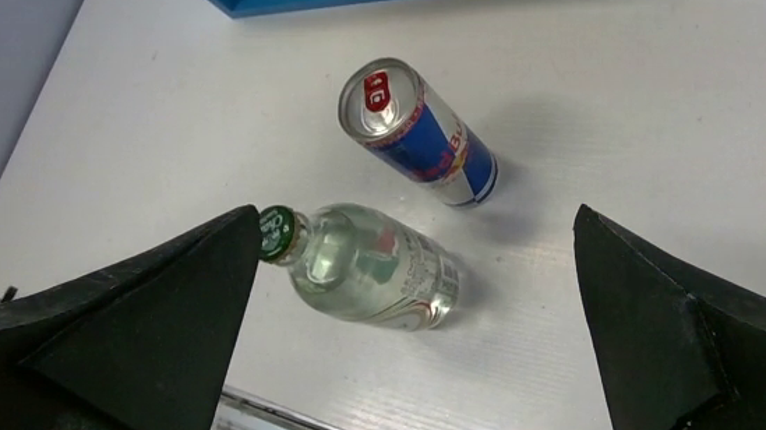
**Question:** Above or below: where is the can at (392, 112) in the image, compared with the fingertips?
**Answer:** The can at (392, 112) appears above the fingertips in the image.

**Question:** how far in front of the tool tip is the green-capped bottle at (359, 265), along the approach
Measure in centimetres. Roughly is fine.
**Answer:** It's 6 cm.

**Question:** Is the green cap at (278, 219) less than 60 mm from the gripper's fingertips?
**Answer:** No.

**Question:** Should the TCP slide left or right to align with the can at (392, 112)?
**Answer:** Left, I think.

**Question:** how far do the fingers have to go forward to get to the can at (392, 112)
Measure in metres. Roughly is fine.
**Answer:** Approx. 0.13 m.

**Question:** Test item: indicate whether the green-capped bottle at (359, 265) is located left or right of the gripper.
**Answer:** The answer is left.

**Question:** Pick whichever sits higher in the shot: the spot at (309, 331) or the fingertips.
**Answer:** The fingertips are higher in the shot.

